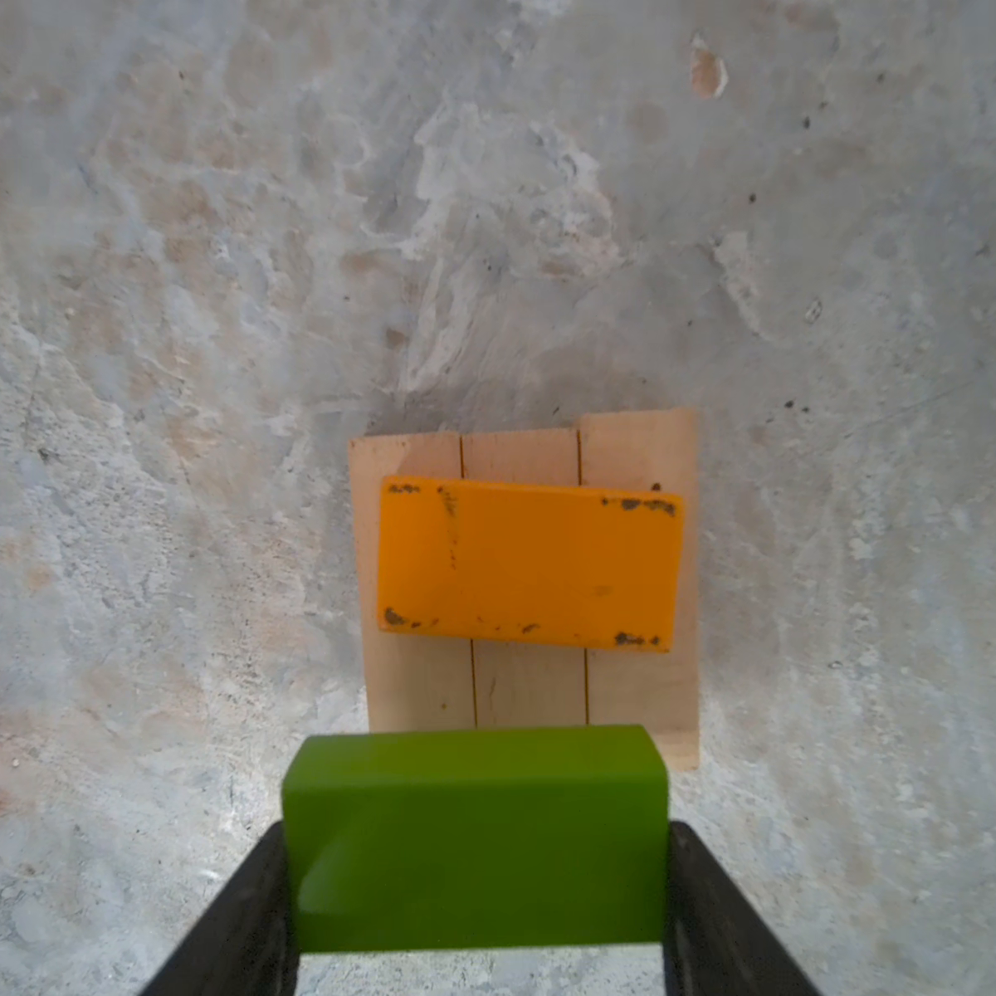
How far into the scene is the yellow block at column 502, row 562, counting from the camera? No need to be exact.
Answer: About 11 centimeters
